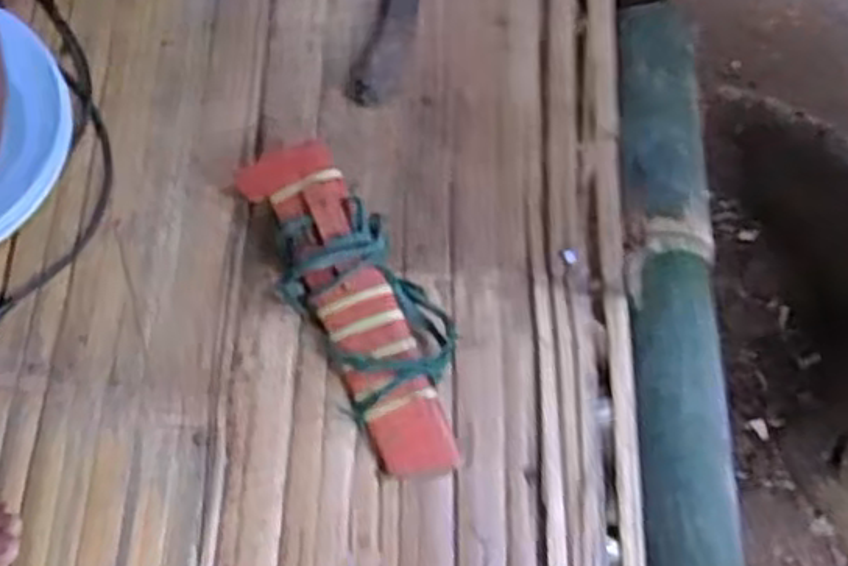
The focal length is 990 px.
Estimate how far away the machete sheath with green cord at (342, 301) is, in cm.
62.5
